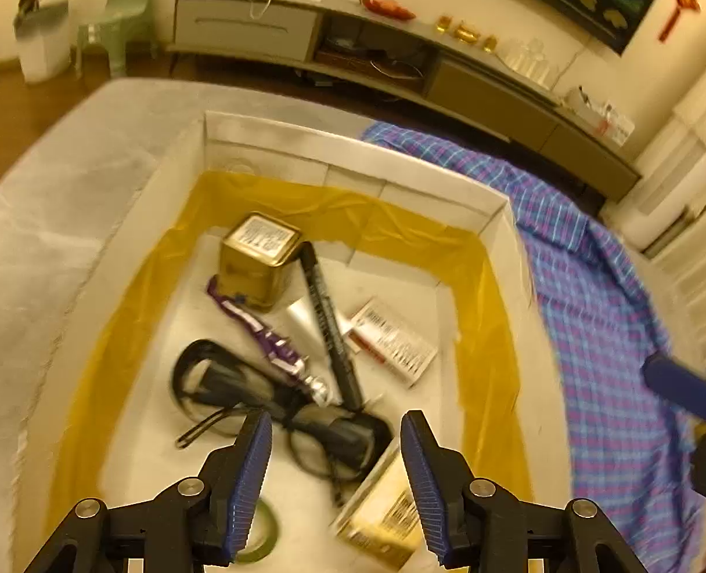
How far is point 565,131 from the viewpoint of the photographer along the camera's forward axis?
127.6 centimetres

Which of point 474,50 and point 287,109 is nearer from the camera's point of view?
point 287,109

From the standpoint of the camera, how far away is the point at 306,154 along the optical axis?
225 mm

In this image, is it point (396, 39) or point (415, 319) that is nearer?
point (415, 319)

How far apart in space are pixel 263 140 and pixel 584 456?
0.40 m

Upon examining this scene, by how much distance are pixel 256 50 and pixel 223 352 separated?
1.47 meters

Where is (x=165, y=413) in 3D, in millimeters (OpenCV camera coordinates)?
(-124, 81, 203)

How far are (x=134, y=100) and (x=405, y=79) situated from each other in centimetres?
122.1

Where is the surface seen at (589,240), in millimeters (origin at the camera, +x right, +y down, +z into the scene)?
(349, -77, 446)

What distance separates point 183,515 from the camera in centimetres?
5.7

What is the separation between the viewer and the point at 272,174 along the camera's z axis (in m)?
0.24

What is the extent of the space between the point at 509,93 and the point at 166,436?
5.090 feet

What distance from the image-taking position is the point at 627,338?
1.333ft

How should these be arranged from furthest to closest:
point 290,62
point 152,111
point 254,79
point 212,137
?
1. point 254,79
2. point 290,62
3. point 152,111
4. point 212,137

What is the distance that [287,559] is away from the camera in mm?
171

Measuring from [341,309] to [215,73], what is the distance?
1654 millimetres

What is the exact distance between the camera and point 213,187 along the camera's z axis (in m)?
0.25

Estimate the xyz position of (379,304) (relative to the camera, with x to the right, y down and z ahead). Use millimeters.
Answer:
(21, 14, 284)

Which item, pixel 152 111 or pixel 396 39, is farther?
pixel 396 39

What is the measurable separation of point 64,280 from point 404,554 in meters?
0.33

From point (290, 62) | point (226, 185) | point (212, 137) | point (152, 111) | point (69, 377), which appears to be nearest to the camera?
point (69, 377)

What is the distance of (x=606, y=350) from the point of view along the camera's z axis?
0.37m

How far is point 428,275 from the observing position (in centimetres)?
31.7
